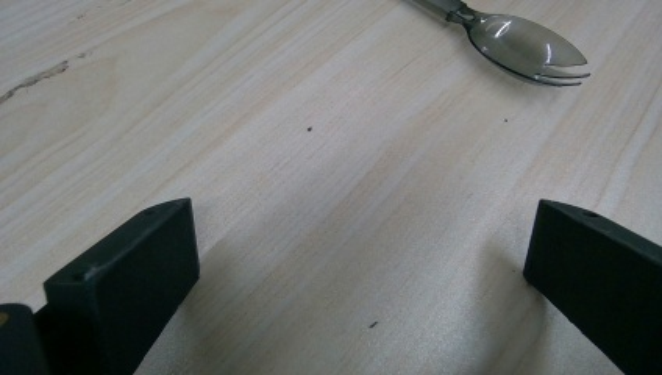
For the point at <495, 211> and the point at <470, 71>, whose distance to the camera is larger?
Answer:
The point at <470, 71>, I'd say.
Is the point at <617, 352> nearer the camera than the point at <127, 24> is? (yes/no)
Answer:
Yes.
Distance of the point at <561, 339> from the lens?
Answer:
Somewhere near 90 mm.
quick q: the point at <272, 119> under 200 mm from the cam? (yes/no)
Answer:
Yes.
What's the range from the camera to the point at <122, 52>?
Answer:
It's about 137 mm away.
